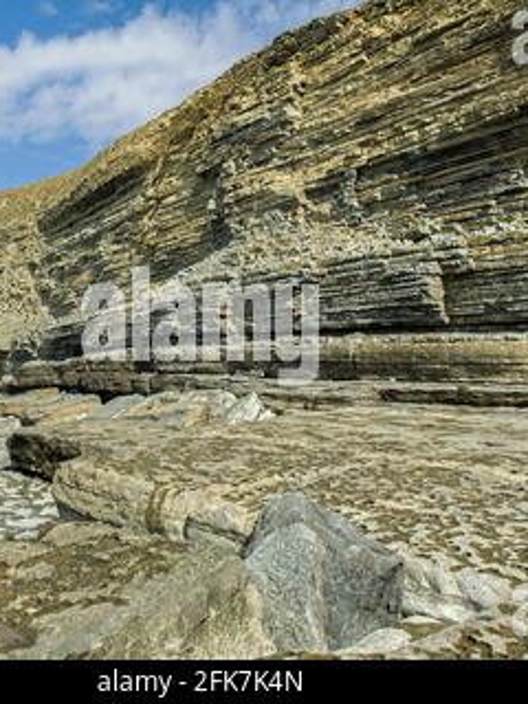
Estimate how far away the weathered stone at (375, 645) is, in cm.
271.7
